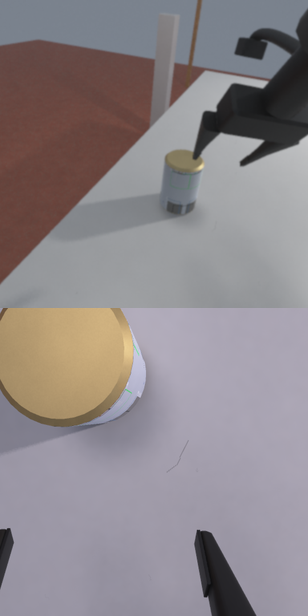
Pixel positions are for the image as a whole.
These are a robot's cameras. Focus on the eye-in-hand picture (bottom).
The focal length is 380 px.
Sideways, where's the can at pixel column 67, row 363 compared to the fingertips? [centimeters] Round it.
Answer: Left: 2 cm
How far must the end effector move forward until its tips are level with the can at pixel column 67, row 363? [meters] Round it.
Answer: Roughly 0.08 m
